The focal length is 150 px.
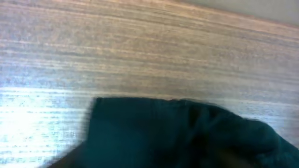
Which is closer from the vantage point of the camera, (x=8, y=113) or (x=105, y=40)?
(x=8, y=113)

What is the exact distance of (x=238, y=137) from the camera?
4.73 inches

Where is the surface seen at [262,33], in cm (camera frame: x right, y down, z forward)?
(12.7, -5.8, 17.0)

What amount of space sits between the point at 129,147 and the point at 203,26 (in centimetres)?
13.5

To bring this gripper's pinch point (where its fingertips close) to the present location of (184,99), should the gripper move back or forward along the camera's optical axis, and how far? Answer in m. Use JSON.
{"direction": "forward", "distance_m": 0.031}

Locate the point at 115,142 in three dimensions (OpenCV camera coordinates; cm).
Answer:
(-2.3, 3.9, 10.1)

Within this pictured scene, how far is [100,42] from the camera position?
0.127m

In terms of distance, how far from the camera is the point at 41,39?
4.63 inches

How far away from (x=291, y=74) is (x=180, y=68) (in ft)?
0.414

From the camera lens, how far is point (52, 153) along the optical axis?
0.319ft

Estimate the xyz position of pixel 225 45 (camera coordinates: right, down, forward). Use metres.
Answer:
(0.077, -0.039, 0.153)

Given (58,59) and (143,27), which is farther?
(143,27)

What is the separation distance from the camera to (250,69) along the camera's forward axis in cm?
15.1

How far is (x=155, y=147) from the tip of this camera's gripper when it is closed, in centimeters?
1.5

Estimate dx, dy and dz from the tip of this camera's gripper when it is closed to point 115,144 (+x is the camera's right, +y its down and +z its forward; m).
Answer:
(-0.022, 0.007, 0.005)

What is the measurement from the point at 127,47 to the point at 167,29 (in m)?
0.044

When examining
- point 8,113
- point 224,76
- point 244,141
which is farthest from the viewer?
point 224,76

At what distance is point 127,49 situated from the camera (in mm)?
130

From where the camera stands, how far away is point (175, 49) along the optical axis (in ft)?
0.459

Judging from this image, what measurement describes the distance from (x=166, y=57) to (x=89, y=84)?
69mm

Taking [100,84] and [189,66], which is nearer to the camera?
[100,84]

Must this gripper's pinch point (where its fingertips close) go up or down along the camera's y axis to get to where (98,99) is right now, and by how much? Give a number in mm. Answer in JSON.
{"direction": "up", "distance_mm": 23}

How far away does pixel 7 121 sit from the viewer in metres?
0.097

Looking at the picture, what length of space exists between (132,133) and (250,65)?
13.4 centimetres

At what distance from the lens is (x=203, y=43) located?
0.148m

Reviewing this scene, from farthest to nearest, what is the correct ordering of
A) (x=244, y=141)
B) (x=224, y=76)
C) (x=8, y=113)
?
(x=224, y=76) → (x=244, y=141) → (x=8, y=113)

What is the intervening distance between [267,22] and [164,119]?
17.4 cm
